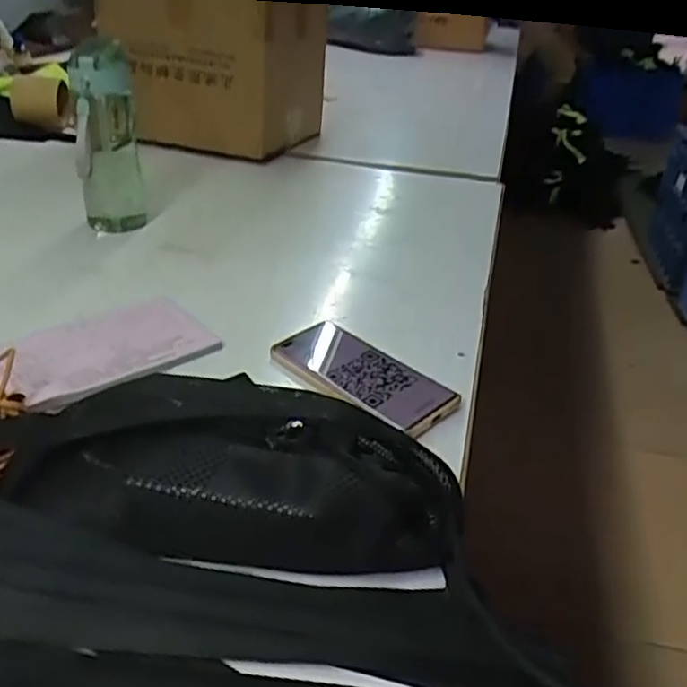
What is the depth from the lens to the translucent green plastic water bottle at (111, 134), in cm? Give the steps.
Edges: (93, 37), (116, 232)
Actual size parallel to the image plane ≈ 23.7 cm
Size in pixels = √((116 − 93)² + (232 − 37)²) = 196 px
Focal length ≈ 680 px
Distance from the camera = focal length × actual size ÷ size in pixels = 680 × 23.7 ÷ 196 = 82.2 cm
